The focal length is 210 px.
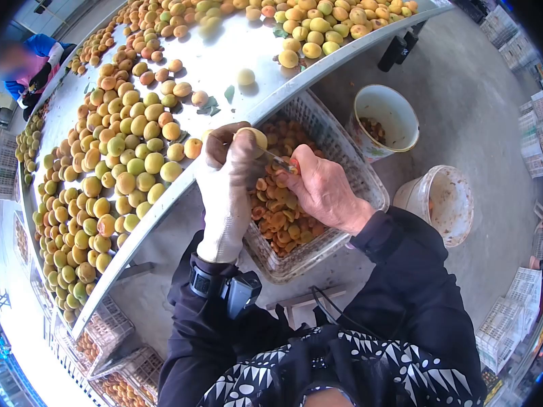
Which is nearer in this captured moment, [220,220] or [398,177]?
[220,220]

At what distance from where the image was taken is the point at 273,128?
0.688 meters

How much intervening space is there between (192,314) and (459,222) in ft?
2.700

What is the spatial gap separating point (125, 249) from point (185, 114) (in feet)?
0.948

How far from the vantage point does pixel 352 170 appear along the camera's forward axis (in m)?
0.542

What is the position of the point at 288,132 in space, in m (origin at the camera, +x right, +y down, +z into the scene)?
(0.058, -0.235, 0.665)

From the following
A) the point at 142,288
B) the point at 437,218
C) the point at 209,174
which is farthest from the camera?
the point at 142,288

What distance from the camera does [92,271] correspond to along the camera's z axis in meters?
0.346

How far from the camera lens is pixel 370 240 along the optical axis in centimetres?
25.9

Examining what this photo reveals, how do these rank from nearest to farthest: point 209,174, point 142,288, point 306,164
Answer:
point 209,174 < point 306,164 < point 142,288

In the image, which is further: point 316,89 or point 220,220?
point 316,89

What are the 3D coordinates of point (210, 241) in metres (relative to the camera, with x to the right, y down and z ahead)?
(-0.071, 0.043, 0.233)

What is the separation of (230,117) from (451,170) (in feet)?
2.267

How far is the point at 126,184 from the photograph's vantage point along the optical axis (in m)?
0.318

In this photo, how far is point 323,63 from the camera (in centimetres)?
31.2

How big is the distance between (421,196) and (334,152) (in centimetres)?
29.3

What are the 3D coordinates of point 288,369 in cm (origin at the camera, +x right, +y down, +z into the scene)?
(2.1, 18.7, 18.1)

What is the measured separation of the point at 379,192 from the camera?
0.472 m

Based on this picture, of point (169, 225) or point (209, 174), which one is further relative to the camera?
point (169, 225)

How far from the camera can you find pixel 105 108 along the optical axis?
35.9 centimetres

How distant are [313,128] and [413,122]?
1.068 feet

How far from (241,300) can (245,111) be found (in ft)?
1.049

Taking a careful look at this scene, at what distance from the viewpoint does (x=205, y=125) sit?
1.193ft
